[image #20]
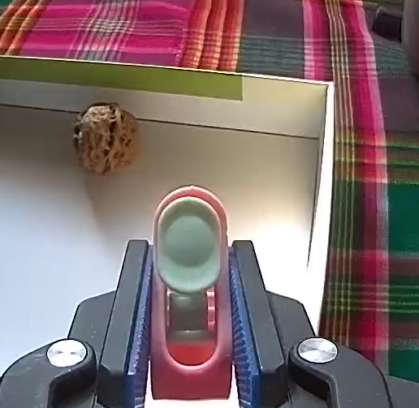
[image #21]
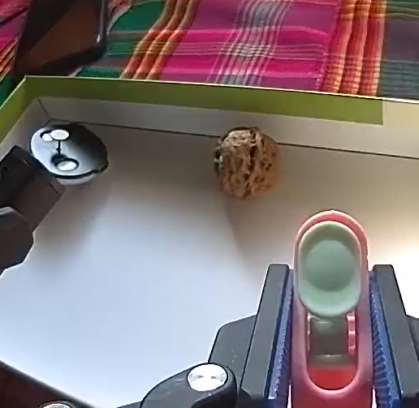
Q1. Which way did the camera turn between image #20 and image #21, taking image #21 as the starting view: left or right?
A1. right

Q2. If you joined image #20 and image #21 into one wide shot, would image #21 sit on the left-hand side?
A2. yes

